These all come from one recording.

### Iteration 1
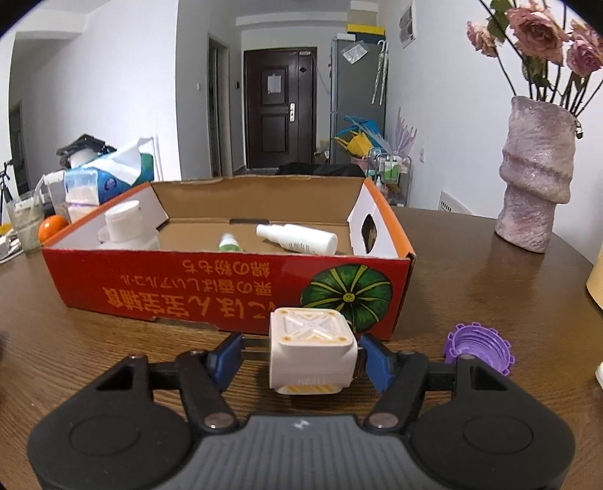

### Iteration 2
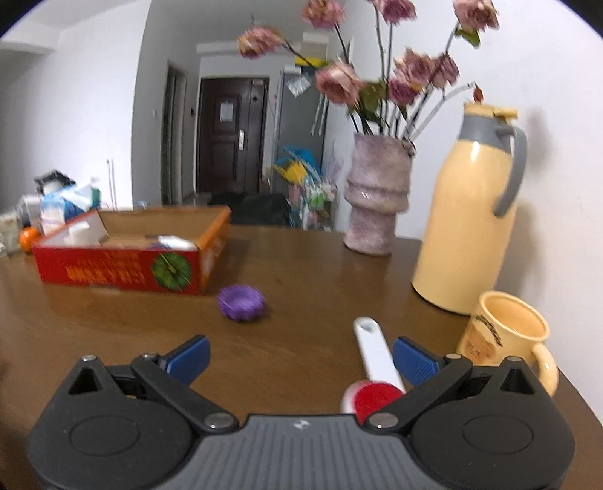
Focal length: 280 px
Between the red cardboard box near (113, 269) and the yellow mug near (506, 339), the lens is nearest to the yellow mug.
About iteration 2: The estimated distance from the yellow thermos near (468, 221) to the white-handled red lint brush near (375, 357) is 22.2 cm.
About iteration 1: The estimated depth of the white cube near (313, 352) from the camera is 11.0 cm.
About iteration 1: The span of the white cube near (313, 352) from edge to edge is 3.6 cm.
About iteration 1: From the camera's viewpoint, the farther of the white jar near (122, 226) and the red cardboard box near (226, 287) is the white jar.
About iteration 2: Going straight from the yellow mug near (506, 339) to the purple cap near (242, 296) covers 29.3 cm.
